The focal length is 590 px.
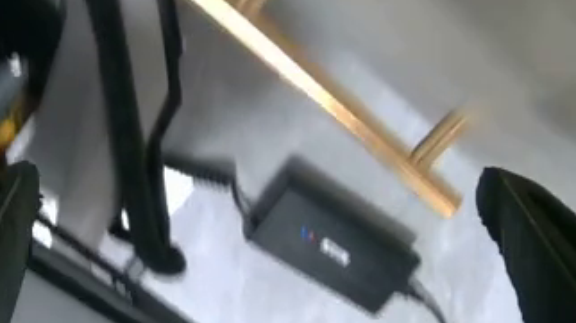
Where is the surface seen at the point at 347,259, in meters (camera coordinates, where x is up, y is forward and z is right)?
(-0.119, 0.710, 0.068)

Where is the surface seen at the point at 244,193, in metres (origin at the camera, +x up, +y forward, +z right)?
(-0.038, 0.678, -0.054)

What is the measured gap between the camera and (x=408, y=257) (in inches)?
28.00

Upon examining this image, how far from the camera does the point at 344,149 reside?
66.5 centimetres

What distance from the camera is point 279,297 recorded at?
2.451 feet

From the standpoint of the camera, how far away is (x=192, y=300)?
741 millimetres

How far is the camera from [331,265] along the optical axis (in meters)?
0.71

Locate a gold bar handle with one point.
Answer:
(312, 82)

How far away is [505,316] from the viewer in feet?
2.61

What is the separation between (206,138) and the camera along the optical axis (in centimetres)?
64.5

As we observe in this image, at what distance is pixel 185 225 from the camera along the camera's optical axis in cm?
69.3

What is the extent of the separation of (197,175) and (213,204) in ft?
0.14

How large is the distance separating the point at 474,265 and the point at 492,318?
0.304 feet
